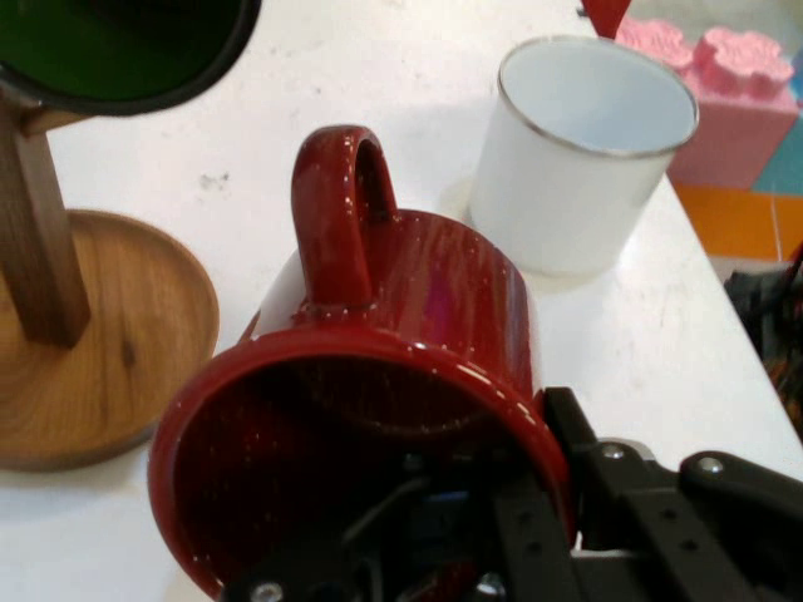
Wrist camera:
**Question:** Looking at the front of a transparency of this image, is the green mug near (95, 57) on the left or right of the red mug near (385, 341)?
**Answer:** left

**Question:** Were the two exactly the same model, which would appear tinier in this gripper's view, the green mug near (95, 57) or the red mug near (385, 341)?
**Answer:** the green mug

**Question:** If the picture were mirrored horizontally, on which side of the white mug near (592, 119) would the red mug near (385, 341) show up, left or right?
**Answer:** right

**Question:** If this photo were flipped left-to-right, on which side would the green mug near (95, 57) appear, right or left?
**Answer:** right

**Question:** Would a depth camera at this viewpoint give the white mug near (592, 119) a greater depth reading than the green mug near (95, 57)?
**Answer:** yes

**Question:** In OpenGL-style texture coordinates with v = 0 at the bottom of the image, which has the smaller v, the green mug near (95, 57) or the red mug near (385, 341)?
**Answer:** the red mug

